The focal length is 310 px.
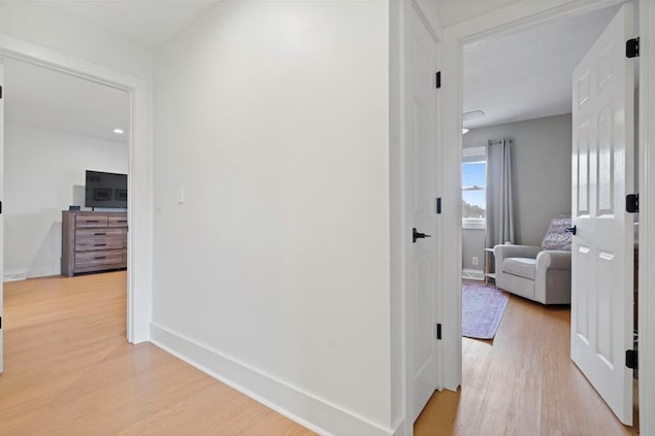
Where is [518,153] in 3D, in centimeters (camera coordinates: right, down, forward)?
(285, -97, 472)

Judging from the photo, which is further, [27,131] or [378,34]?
[27,131]

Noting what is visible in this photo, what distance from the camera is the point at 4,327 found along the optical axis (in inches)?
108

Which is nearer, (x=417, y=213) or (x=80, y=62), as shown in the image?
(x=417, y=213)

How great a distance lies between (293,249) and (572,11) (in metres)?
1.77

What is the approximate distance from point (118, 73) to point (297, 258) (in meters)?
2.04

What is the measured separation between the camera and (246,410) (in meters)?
1.56

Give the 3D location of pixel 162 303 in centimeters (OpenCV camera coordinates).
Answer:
(-123, 64, 235)

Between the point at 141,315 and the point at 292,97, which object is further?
the point at 141,315

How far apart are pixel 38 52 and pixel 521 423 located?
3.43 meters

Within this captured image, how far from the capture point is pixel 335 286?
1.37 meters

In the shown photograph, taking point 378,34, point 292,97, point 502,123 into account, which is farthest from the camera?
point 502,123

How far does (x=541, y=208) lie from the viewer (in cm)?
454

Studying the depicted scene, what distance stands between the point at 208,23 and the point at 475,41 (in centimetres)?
162

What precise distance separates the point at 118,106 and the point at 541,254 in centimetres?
539

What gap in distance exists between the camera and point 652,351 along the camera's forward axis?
4.42 feet

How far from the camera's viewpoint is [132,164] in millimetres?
2385

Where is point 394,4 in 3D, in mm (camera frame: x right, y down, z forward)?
(266, -847, 1252)

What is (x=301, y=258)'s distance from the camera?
1.49 meters

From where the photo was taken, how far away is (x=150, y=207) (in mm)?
2447

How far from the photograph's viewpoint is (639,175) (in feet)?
4.64

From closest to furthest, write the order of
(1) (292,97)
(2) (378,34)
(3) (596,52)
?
(2) (378,34) < (1) (292,97) < (3) (596,52)

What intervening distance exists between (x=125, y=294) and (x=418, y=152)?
403 cm
